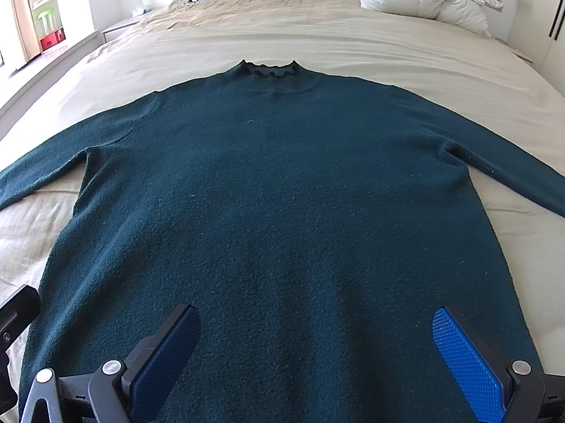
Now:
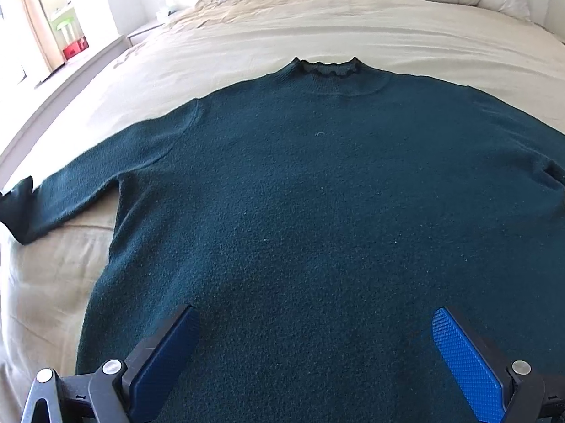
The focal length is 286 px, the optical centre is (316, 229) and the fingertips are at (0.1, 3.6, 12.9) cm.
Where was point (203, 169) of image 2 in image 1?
[154, 147]
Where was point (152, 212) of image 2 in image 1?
[111, 178]
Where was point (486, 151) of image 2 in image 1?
[392, 137]
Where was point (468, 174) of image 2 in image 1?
[369, 153]
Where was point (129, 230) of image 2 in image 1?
[91, 191]
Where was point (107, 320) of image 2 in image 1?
[66, 259]
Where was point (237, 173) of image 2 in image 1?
[180, 151]
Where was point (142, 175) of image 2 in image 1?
[106, 150]
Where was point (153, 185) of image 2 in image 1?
[113, 158]
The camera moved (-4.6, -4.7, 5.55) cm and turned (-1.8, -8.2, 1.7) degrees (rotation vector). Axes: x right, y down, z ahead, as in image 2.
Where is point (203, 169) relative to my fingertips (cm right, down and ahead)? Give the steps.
Same point in image 1: (154, 147)
Lens distortion: too large to triangulate
Depth by eye: about 28.4 cm
Right of the camera: about -12.0 cm
Down from the camera: about -6.4 cm
From the fingertips = (right, down, depth) - fingertips = (-12.0, -6.4, 28.4) - (0.1, 3.6, 12.9) = (-12.1, -10.0, 15.5) cm
If I closed now, would that point be between the fingertips? no
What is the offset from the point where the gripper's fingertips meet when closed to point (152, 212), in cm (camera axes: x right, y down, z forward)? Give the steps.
Same point in image 1: (111, 178)
Lens distortion: too large to triangulate
Depth by eye: about 24.9 cm
Right of the camera: about -16.2 cm
Down from the camera: about -1.6 cm
From the fingertips = (right, down, depth) - fingertips = (-16.2, -1.6, 24.9) - (0.1, 3.6, 12.9) = (-16.3, -5.2, 12.0) cm
If I closed now, would that point be between the fingertips? no
